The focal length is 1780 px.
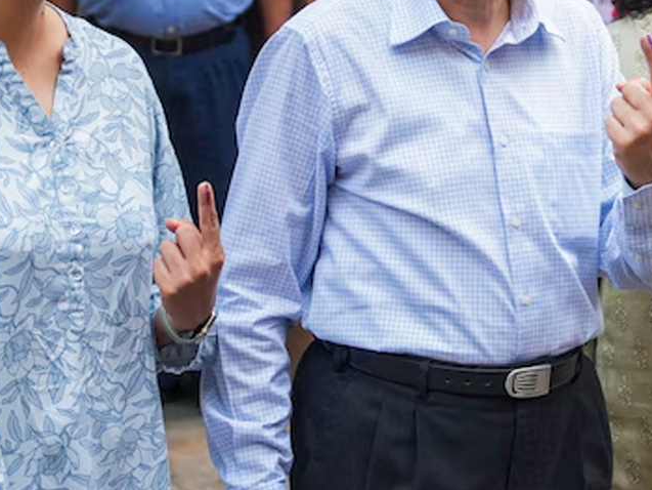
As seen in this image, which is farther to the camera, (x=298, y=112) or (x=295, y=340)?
(x=295, y=340)

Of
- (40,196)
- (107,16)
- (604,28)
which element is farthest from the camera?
(107,16)

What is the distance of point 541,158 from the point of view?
8.58 feet

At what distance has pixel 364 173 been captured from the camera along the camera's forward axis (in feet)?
8.49

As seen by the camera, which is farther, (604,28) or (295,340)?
(295,340)

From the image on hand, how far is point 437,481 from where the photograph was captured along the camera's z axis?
2.56 metres

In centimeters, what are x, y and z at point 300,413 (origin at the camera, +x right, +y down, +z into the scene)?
(-4, 26, 270)

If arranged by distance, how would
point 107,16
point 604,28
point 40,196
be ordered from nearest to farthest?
point 40,196 → point 604,28 → point 107,16

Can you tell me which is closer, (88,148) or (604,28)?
(88,148)

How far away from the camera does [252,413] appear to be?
102 inches

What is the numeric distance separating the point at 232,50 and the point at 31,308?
3.07 m

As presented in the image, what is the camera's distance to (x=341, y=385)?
8.59 ft

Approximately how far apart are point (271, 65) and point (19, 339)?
1.97 ft

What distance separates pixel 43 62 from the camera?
94.1 inches

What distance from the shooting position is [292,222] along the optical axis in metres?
2.60

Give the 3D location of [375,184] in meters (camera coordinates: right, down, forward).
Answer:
(0.07, -0.09, 2.59)

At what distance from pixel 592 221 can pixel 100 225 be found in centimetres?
78

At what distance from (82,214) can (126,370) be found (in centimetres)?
23

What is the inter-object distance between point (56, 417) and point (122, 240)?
25 cm

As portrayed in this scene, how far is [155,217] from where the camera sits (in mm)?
2451

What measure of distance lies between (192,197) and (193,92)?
0.39 meters

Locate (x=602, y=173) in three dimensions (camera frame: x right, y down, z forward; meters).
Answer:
(0.43, -0.11, 2.73)

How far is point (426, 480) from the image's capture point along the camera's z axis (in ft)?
8.42
